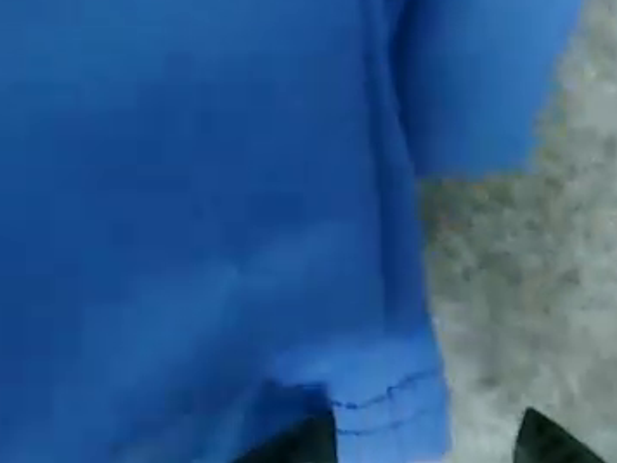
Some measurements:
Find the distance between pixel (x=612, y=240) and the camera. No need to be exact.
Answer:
12 cm
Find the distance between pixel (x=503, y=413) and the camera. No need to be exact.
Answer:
13 cm
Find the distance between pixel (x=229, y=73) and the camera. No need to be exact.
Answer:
11 cm
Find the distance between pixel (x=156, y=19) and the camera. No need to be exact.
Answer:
10 cm
